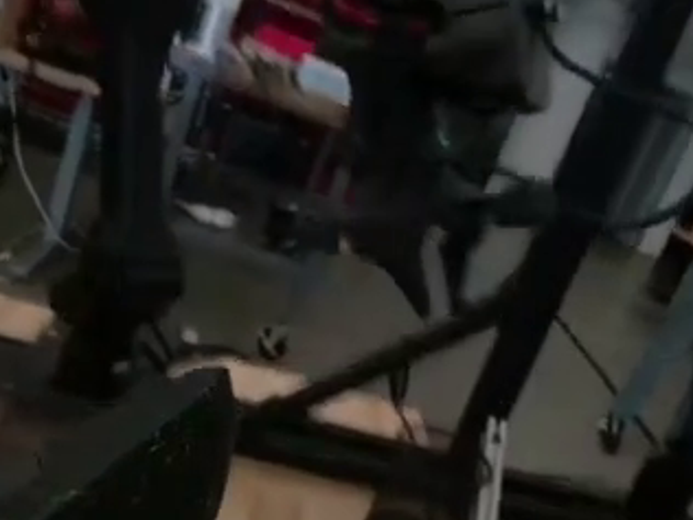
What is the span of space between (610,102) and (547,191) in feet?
0.538

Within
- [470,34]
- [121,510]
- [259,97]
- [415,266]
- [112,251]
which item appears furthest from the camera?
[259,97]

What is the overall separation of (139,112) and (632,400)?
10.118 ft

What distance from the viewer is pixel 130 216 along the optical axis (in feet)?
2.050

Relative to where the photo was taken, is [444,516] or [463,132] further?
[444,516]

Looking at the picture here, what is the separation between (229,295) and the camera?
11.031 feet

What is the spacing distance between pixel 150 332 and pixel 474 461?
1.111 feet

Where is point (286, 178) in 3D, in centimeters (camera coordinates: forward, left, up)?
(374.7, 29.9, 41.7)

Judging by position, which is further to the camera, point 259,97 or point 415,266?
point 259,97

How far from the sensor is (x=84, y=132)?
3.022m

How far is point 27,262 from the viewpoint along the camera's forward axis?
9.667 ft

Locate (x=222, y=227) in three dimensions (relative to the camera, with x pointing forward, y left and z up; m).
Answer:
(3.125, 0.517, 0.139)

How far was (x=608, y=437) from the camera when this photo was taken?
10.420 ft

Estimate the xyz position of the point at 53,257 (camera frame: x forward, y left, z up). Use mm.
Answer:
(3064, 1184, 7)

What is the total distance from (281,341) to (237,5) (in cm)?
129.6

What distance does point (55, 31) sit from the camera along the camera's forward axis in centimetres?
293.5

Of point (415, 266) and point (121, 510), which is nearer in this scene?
point (121, 510)

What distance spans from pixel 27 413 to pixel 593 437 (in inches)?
117.88

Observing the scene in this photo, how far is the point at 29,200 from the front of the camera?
11.622ft

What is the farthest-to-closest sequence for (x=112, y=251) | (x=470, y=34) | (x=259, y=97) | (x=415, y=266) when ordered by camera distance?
(x=259, y=97) > (x=112, y=251) > (x=415, y=266) > (x=470, y=34)

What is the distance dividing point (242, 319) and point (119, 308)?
99.58 inches

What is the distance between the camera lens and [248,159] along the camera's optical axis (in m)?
3.696

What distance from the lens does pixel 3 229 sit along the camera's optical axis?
3.161m
